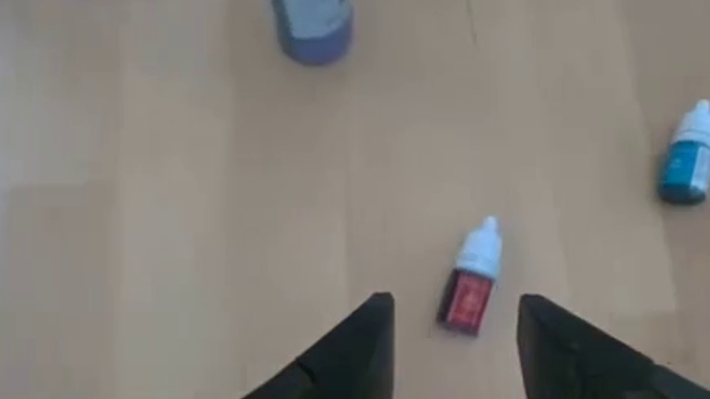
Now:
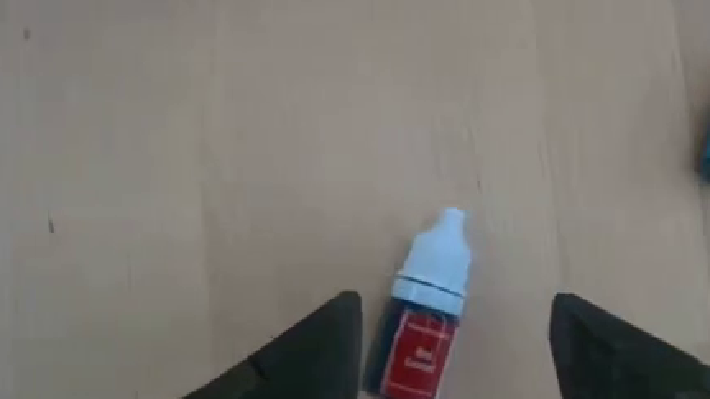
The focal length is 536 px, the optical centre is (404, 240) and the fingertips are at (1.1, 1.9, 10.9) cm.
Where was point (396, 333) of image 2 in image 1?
[456, 286]
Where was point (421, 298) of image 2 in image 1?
[471, 268]
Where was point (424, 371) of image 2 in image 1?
[473, 310]
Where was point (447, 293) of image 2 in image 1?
[488, 265]
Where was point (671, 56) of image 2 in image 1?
[635, 121]
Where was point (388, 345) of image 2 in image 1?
[452, 293]
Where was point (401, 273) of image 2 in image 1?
[460, 254]
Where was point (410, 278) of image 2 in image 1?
[464, 256]
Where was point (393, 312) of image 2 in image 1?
[454, 276]
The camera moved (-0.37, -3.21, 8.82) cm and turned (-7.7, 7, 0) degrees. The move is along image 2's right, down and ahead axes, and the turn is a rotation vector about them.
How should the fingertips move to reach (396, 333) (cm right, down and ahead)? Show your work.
Same point in image 1: (456, 286)
Lens distortion: small
With the camera's turn undone = (456, 286) rotated by (7.7, -7, 0) degrees = (390, 214)
Disparity in y = 214 − 333 = -119 px
Pixels from centre = 214 − 240 = -26 px
Depth = (focal length × move down − pixels from centre × move ahead) ÷ disparity = (536 × (-3.21) − (-26) × 8.82) ÷ (-119) = (-1720.56 − (-229.32)) ÷ (-119) = -1491.24 ÷ (-119) = 12.5 cm
Right of the camera = (x − centre x) × depth ÷ focal length = (396 − 404) × 12.5 ÷ 536 = -0.2 cm
Down from the camera = (y − centre y) × depth ÷ focal length = (333 − 240) × 12.5 ÷ 536 = 2.2 cm
From the fingertips = (right, down, depth) − fingertips = (-0.2, 2.2, 12.5) − (1.1, 1.9, 10.9) = (-1.3, 0.3, 1.6) cm
Between the fingers? maybe
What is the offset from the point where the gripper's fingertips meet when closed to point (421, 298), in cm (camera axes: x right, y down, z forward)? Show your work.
Same point in image 1: (471, 268)
Lens distortion: small
With the camera's turn undone = (471, 268) rotated by (7.7, -7, 0) degrees = (405, 196)
Disparity in y = 196 − 298 = -102 px
Pixels from centre = 196 − 240 = -44 px
Depth = (focal length × move down − pixels from centre × move ahead) ÷ disparity = (536 × (-3.21) − (-44) × 8.82) ÷ (-102) = (-1720.56 − (-388.08)) ÷ (-102) = -1332.48 ÷ (-102) = 13.1 cm
Right of the camera = (x − centre x) × depth ÷ focal length = (421 − 404) × 13.1 ÷ 536 = 0.4 cm
Down from the camera = (y − centre y) × depth ÷ focal length = (298 − 240) × 13.1 ÷ 536 = 1.4 cm
From the fingertips = (right, down, depth) − fingertips = (0.4, 1.4, 13.1) − (1.1, 1.9, 10.9) = (-0.7, -0.5, 2.2) cm
Between the fingers? no
